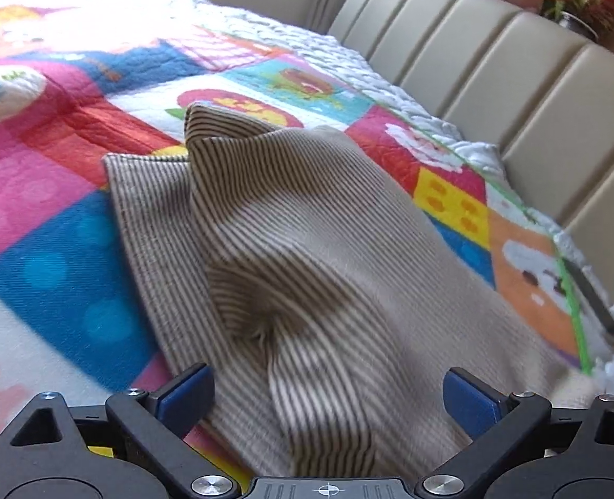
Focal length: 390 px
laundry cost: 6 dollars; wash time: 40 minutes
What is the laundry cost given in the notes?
The laundry cost is 6 dollars.

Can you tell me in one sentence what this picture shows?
A gripper is reaching over a folded, striped grey-brown cloth lying on a colourful patchwork-patterned cover, with a padded beige panel behind it.

What's the range from the camera to the point at pixel (37, 203) (cm)? A rough figure will do. Tell me briefly.
Maybe 18 cm.

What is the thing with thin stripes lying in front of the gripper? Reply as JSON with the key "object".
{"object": "cloth"}

Would you say the striped cloth at pixel (304, 256) sits under 9.5 cm away from the camera? Reply YES or NO.
NO

In this picture, how far from the camera is the point at (6, 316) (cm)? A rough figure will do. Tell me briefly.
Close to 13 cm.

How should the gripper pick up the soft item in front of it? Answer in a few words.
Pinch a raised fold gently.

